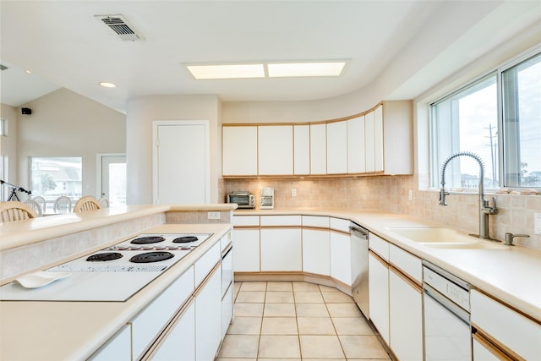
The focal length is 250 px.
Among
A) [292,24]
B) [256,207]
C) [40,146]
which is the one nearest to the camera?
[292,24]

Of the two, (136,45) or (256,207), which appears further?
(256,207)

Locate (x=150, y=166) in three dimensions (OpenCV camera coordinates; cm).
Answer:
(-162, -18, 342)

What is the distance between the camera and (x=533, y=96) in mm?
1510

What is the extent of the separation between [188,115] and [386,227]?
2.73 m

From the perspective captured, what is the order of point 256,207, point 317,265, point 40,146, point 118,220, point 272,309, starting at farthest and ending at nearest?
1. point 40,146
2. point 256,207
3. point 317,265
4. point 272,309
5. point 118,220

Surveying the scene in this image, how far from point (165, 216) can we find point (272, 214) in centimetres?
136

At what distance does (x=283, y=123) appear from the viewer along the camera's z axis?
3.61 m

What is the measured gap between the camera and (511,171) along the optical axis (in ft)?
5.47

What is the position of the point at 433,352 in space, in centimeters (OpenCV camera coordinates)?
(83, 88, 129)

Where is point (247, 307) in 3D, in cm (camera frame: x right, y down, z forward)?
(-24, 131, 261)

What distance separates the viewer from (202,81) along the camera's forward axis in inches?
116

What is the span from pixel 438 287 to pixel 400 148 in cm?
183

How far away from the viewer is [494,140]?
6.01 feet

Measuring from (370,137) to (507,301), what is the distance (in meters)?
2.37

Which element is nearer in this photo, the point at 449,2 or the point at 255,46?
the point at 449,2

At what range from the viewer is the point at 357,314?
2.47 m

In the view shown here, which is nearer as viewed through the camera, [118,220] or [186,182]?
[118,220]

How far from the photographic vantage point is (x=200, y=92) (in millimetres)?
3311

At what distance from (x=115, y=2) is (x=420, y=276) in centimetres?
252

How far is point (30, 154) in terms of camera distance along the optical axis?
6.24m

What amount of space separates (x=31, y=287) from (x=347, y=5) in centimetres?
221

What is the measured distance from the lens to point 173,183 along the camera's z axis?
3381mm
